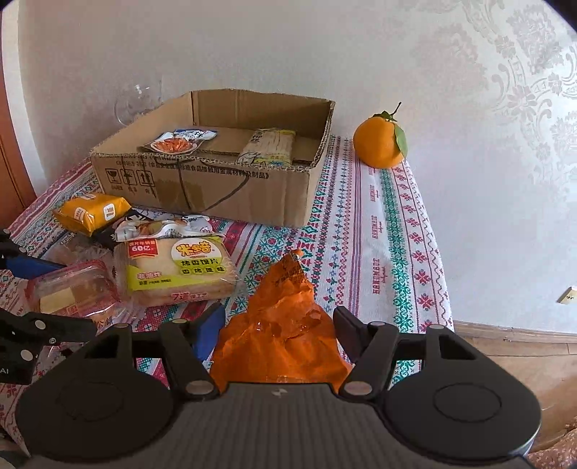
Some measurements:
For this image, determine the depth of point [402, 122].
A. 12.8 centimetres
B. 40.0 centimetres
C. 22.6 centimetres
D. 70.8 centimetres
B
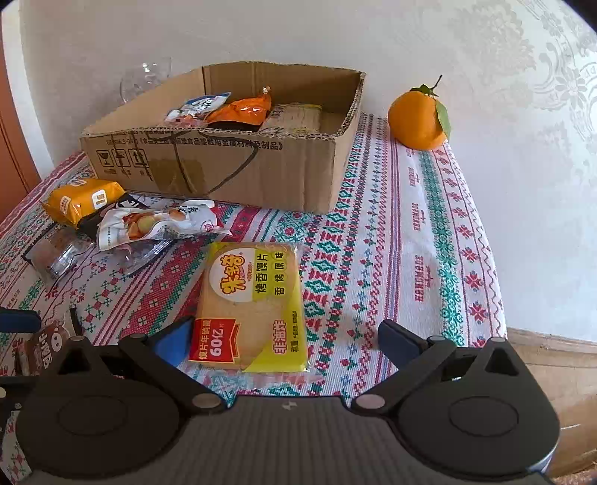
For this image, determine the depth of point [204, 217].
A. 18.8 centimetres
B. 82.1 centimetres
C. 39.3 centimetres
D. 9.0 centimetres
A
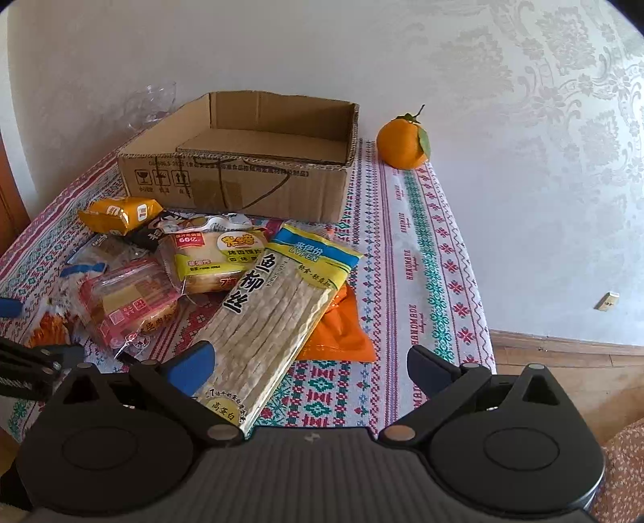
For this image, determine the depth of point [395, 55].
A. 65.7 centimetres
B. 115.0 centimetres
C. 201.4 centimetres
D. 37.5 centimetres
D
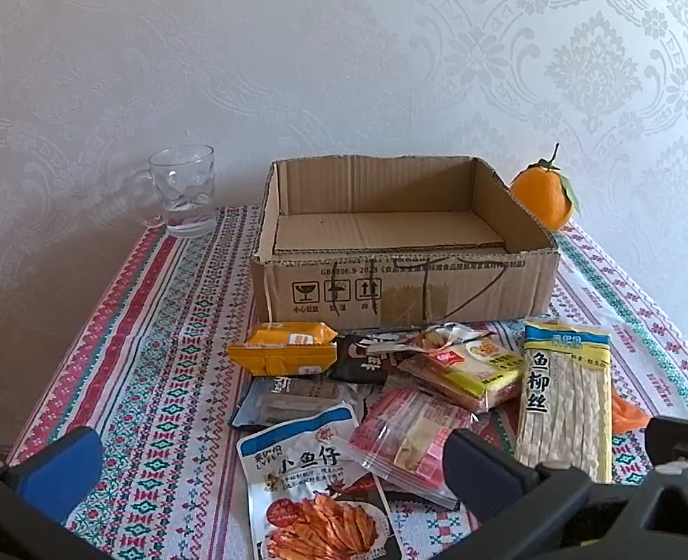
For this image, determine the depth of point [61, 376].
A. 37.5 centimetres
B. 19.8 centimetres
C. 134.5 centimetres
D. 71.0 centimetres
A
